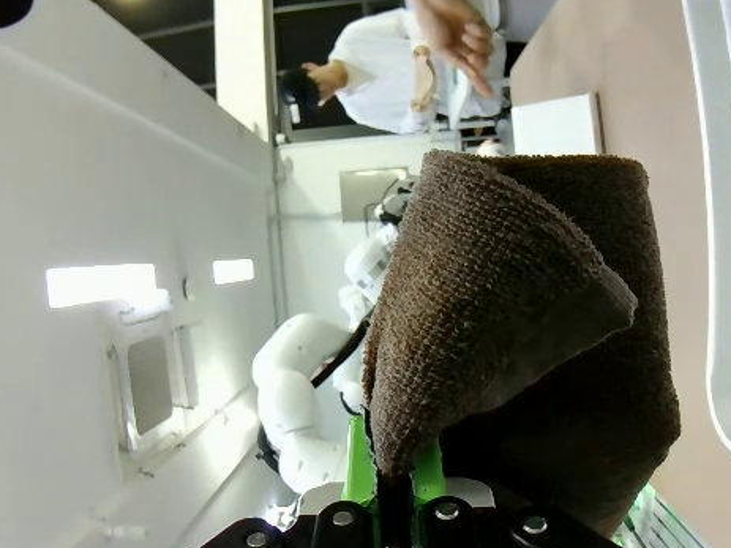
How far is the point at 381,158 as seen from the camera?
6.305m

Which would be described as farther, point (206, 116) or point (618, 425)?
point (206, 116)

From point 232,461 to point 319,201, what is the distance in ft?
10.375

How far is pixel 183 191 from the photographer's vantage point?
3.922 metres

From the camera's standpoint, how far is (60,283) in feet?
7.735

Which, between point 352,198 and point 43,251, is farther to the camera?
point 352,198

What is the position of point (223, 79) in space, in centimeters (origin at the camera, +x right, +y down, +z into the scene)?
(-157.0, -213.9, 600.0)

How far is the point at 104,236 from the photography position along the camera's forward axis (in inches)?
110.57

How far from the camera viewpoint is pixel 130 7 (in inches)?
226.38

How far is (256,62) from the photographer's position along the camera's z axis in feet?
19.593

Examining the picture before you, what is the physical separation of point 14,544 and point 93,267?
4.605 ft

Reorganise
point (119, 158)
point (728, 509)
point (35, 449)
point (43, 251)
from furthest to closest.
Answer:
point (119, 158) > point (43, 251) > point (35, 449) > point (728, 509)

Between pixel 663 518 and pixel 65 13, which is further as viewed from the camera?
pixel 65 13

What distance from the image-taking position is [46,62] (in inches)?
90.06

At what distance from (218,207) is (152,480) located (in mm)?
2408

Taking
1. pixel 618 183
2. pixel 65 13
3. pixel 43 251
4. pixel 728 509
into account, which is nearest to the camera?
pixel 618 183

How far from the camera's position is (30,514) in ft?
6.180

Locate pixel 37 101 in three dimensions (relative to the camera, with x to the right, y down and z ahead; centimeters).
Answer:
(-147.4, -77.0, 222.0)

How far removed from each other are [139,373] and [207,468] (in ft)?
3.436

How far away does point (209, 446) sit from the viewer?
377.3 cm

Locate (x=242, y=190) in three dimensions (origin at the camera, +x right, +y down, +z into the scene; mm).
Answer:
(-1157, -785, 5307)

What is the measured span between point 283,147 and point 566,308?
6.433 metres

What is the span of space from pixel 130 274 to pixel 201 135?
1.721 m
